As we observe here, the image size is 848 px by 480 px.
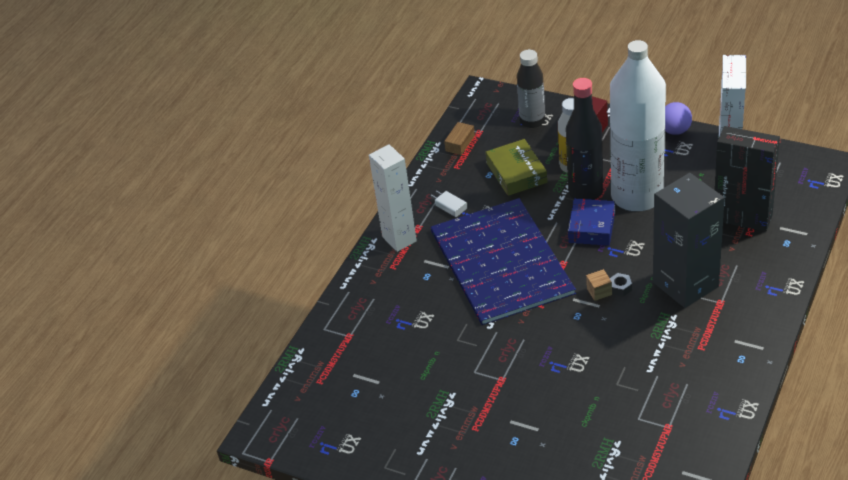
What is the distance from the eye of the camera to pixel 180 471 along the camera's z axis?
309.7cm

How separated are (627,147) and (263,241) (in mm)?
1467

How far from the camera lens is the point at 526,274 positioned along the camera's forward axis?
2.322m

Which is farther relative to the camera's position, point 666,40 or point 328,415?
point 666,40

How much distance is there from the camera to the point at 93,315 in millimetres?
3462

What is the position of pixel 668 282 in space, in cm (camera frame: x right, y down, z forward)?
(38.3, 6.7, 225.4)

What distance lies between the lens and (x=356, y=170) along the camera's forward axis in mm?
3745

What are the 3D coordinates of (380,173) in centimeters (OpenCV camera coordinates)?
(-7.0, -10.6, 229.9)

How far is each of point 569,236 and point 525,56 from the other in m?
0.352

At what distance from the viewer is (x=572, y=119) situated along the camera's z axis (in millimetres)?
2349

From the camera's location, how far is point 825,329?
3.200 metres

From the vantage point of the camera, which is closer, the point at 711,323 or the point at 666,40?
the point at 711,323

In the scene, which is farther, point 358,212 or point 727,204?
point 358,212

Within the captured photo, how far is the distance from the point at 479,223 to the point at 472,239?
3.9cm

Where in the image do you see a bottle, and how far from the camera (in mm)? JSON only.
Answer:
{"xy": [530, 91], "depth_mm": 2541}

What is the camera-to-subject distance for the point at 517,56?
4.024 meters

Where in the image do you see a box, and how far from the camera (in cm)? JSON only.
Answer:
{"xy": [591, 222], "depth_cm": 236.8}

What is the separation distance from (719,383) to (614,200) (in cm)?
42.6

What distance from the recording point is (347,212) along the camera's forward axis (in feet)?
11.920
